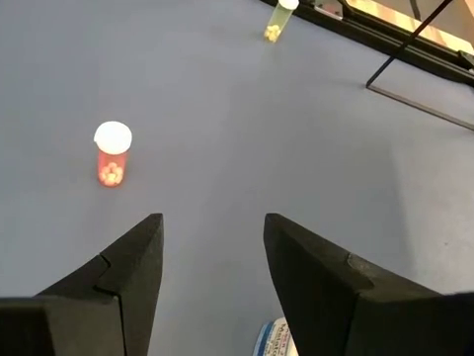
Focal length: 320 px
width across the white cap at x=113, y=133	26 mm
